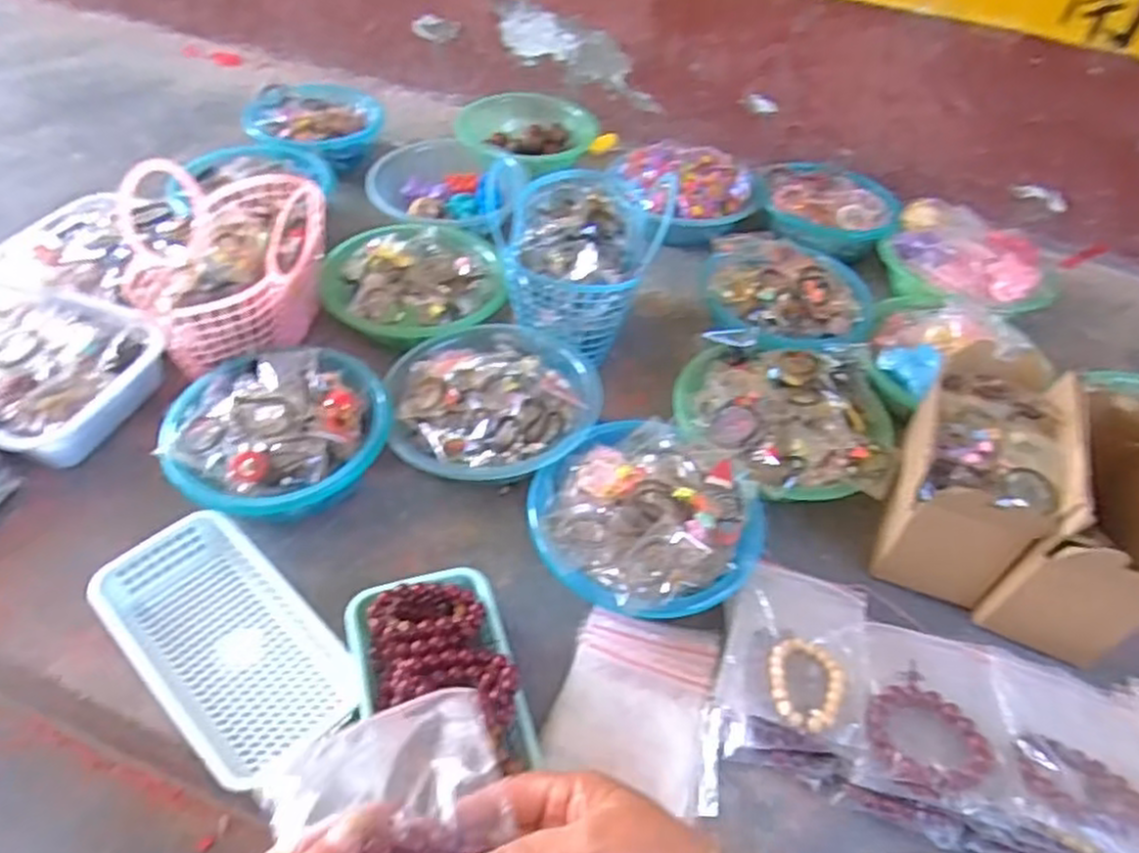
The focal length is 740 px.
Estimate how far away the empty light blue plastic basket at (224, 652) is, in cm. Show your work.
Edge pixels: (153, 534), (304, 740)
True size: about 23.2 cm
Size in pixels = sqrt((304 - 153)^2 + (740 - 534)^2) = 255 px
Depth = focal length * true size / size in pixels = 740 * 23.2 / 255 = 67.3 cm
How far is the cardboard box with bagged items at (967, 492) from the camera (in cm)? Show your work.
Edge pixels: (1035, 361), (958, 607)
True size: about 26.8 cm
Size in pixels = sqrt((1035 - 958)^2 + (607 - 361)^2) = 258 px
Depth = focal length * true size / size in pixels = 740 * 26.8 / 258 = 76.9 cm
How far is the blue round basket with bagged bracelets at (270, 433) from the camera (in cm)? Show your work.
Edge pixels: (157, 435), (389, 435)
True size: about 24.6 cm
Size in pixels = 389 - 157 = 232 px
Depth = focal length * true size / size in pixels = 740 * 24.6 / 232 = 78.5 cm
